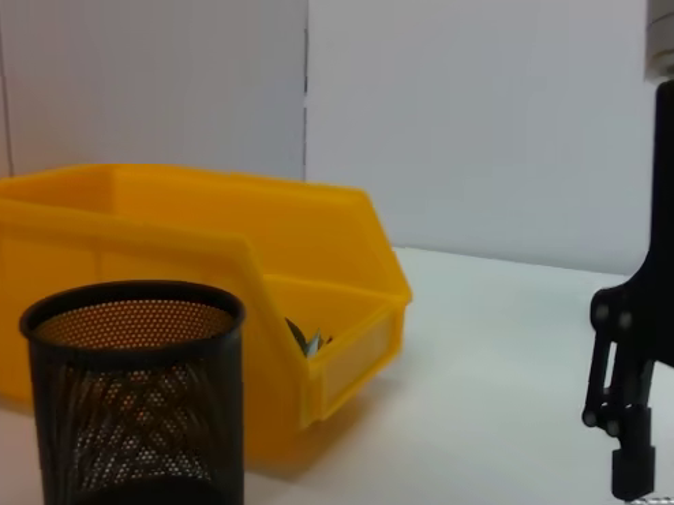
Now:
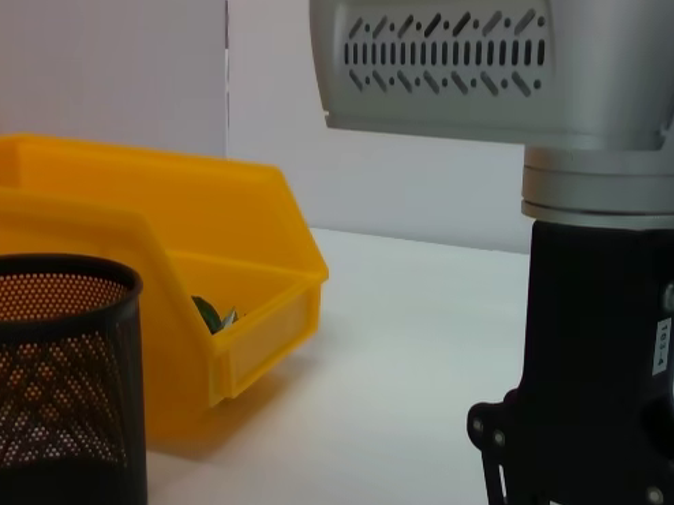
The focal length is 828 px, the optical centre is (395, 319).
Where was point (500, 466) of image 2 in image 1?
moved
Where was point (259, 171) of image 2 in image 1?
[346, 195]
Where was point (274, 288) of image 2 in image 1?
[360, 310]
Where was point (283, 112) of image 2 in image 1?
[360, 133]
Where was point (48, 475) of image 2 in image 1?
[156, 496]
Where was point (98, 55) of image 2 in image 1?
[188, 83]
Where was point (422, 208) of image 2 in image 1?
[498, 226]
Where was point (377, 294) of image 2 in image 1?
[455, 313]
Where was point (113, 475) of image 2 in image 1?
[216, 496]
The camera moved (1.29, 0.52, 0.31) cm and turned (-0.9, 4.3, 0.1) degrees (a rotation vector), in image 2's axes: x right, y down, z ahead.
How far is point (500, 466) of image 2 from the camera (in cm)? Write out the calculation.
In image 1: it moved, so can't triangulate
Estimated depth: about 27.5 cm
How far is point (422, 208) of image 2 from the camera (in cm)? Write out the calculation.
In image 1: (498, 226)
Lens distortion: small
Without the rotation = (498, 226) rotated by (0.9, -4.3, -0.1) degrees = (435, 213)
Disparity in x = 435 - 422 = 13 px
Pixels from centre = 435 - 395 = 40 px
Depth = (focal length * move right - pixels from centre * move ahead) / disparity = (828 * 1.29 - 40 * 0.31) / 13 = (1068.12 - 12.4) / 13 = 1055.72 / 13 = 81.2 cm
